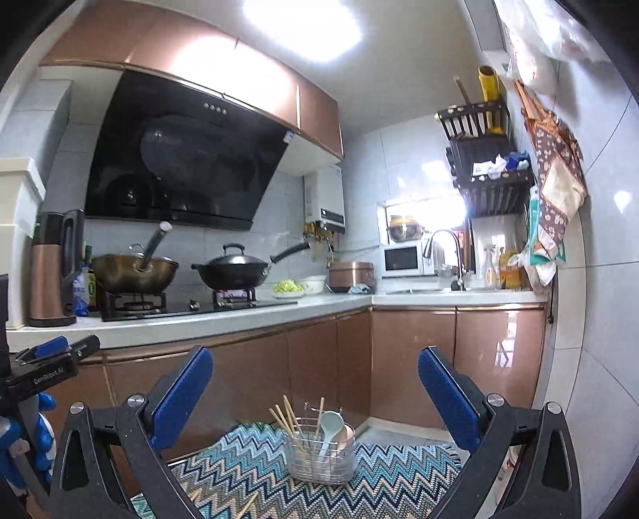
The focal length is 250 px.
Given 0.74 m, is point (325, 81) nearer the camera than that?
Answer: No
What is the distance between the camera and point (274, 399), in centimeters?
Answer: 72.5 cm from the camera.
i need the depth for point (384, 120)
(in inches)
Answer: Roughly 65.0 in from the viewpoint.
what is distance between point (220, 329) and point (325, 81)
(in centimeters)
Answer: I get 157.4 cm.
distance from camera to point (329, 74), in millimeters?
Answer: 1150 mm, roughly.
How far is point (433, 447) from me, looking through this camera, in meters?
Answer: About 0.451 m.
